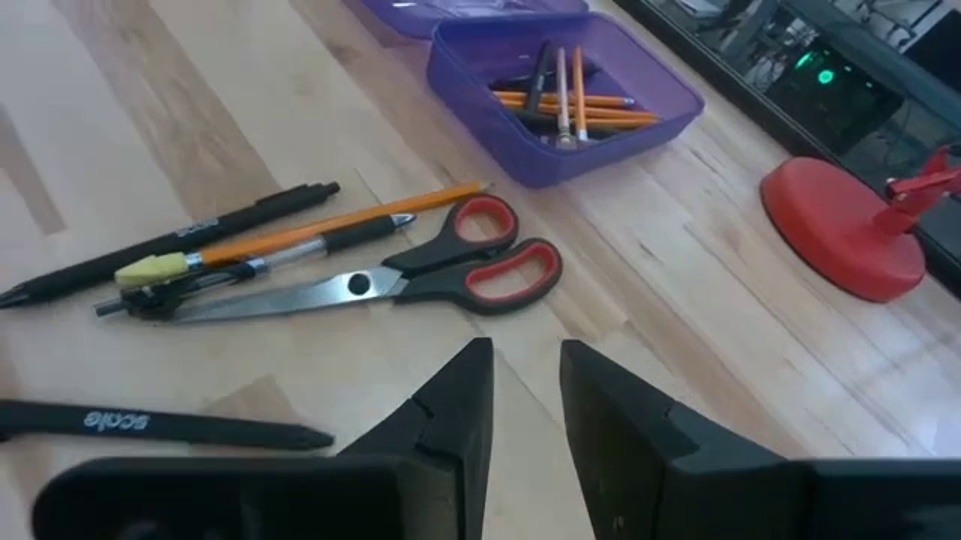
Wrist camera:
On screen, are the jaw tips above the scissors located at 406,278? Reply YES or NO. NO
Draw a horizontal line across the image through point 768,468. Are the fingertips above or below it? above
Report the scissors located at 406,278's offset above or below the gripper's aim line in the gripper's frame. 3.3 cm down
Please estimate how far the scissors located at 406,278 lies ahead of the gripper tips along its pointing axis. 13.4 cm
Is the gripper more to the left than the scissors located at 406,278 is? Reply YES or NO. NO
